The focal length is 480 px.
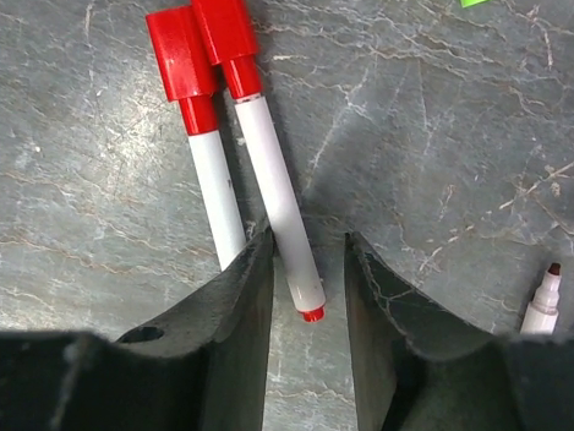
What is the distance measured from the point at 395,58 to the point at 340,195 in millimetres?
44

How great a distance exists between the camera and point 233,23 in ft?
0.40

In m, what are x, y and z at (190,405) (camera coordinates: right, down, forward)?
(-0.011, 0.021, 0.055)

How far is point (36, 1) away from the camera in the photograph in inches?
5.39

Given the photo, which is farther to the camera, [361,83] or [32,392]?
[361,83]

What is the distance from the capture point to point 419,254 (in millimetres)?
151

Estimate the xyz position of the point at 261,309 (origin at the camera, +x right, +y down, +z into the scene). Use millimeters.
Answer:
(-6, 21, 107)

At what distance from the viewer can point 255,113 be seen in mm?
132

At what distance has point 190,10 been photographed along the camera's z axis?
124 millimetres

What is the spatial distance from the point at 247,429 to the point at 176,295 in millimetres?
80

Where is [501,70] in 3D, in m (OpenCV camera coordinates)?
(0.062, -0.042, 0.132)

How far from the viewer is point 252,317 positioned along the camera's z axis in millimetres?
93

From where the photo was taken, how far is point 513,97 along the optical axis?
0.13 m

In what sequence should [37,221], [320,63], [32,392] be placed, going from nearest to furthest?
1. [32,392]
2. [320,63]
3. [37,221]

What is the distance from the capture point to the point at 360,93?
137mm

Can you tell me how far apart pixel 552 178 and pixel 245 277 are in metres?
0.10

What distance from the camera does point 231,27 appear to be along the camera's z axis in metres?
0.12

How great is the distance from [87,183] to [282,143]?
62 millimetres

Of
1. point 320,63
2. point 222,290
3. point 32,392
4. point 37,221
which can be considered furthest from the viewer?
point 37,221

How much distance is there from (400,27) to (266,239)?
7.1cm

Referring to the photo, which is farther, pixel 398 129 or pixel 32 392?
pixel 398 129

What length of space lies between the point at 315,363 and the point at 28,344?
139mm
